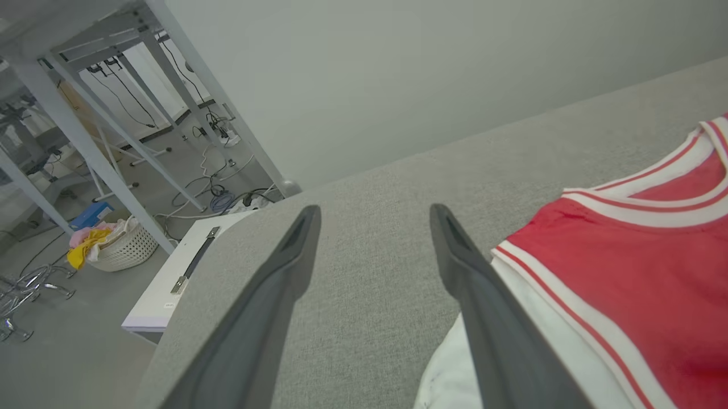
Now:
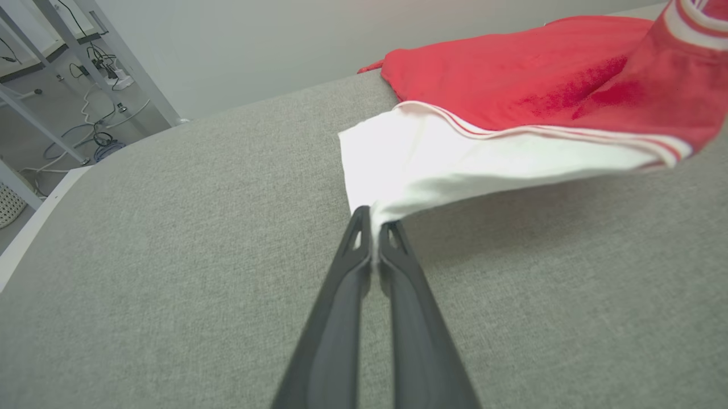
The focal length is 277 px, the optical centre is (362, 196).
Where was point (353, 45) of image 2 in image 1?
[434, 108]
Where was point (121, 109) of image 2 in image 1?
[231, 164]
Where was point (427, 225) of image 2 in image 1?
hidden
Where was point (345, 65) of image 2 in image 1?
[427, 126]
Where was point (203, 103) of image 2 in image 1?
[302, 167]
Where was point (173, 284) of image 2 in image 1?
[304, 359]
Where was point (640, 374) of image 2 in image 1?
out of view
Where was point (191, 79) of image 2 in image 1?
[294, 149]
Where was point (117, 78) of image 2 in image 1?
[228, 137]
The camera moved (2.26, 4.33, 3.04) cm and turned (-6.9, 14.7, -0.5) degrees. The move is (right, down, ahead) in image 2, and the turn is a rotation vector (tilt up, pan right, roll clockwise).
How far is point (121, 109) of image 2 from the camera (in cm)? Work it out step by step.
In image 1: (231, 164)
Lens distortion: too large to triangulate
Depth by eye ≈ 121.3 cm
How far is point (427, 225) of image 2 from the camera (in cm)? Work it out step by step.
In image 1: hidden, so can't triangulate
Depth by eye ≈ 17.0 cm
